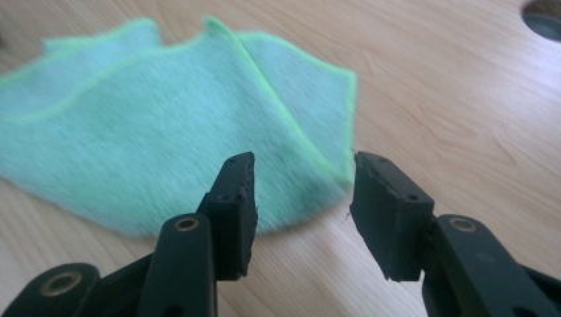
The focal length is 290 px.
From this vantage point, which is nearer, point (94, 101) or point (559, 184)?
point (559, 184)

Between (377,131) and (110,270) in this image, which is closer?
(110,270)

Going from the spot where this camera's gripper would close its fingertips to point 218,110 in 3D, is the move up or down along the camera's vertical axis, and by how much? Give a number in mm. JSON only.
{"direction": "up", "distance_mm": 38}

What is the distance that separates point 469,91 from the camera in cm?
18.9

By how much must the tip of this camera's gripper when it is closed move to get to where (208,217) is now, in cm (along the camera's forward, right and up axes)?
(-4.0, -2.7, -0.8)

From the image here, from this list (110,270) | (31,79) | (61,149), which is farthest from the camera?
(31,79)

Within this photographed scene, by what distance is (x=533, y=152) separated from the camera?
169 mm

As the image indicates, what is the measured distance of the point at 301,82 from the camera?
19.4 cm

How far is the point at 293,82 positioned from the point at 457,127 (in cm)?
10.7

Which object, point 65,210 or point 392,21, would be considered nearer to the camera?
point 65,210

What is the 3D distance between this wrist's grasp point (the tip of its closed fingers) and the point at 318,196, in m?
0.051

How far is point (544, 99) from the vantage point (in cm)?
18.4

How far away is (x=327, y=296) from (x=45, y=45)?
0.875ft

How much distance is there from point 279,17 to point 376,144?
5.02 inches

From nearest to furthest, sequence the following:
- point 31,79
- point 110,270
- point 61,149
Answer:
point 110,270
point 61,149
point 31,79

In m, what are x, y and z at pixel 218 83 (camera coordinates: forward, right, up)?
(0.194, -0.041, 0.050)

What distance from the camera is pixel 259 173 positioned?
0.166 m

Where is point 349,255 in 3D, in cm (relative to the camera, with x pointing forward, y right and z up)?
(14.8, 3.6, -5.0)

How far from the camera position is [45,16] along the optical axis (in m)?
0.235

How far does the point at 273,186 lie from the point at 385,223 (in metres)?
0.090

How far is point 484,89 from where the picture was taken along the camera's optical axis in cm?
18.9

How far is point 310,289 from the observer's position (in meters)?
0.142

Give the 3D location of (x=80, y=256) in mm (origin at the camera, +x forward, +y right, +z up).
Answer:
(152, -107, -53)

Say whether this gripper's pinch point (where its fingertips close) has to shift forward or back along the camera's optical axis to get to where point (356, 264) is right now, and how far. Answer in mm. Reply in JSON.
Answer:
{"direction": "forward", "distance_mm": 34}

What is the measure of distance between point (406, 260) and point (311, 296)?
0.261 ft

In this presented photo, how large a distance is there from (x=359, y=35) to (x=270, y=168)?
126 millimetres

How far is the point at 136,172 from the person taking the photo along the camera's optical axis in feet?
0.557
